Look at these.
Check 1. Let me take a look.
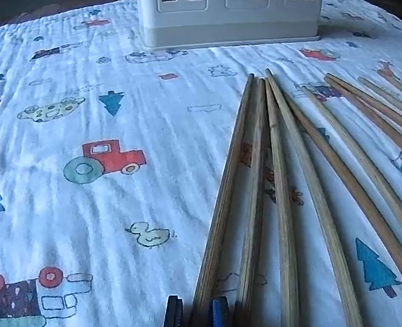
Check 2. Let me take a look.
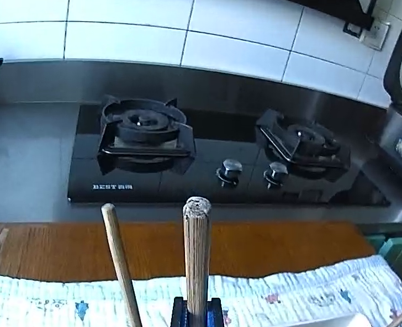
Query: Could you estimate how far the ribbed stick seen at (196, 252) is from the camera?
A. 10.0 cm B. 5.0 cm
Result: A
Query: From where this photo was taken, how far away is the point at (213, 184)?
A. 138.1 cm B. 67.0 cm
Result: B
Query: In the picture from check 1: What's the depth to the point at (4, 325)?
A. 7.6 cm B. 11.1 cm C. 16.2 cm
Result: B
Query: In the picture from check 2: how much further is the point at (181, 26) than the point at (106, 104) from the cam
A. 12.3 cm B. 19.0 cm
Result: A
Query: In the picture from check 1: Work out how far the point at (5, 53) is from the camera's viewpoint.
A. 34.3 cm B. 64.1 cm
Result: A
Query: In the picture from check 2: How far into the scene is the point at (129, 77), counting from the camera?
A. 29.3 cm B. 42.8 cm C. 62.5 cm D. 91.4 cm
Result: D
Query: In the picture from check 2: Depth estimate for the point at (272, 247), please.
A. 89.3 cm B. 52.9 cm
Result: B
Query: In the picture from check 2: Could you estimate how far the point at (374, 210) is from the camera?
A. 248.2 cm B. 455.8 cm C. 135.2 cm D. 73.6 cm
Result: D
